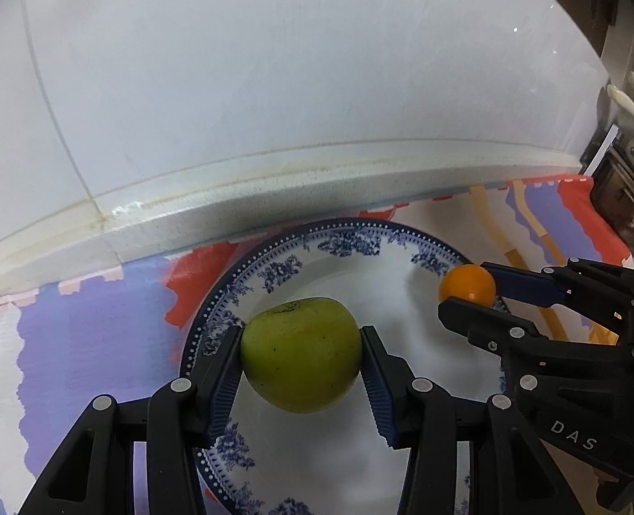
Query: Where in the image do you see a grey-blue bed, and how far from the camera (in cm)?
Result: This photo doesn't show any grey-blue bed.
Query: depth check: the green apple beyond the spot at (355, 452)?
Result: Nope.
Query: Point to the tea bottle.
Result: I'd need a view that shows the tea bottle, and this one doesn't.
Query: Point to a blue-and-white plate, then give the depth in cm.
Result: (371, 475), 11.3 centimetres
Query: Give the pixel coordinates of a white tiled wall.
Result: (304, 89)
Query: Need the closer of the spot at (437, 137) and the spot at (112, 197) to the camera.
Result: The spot at (112, 197).
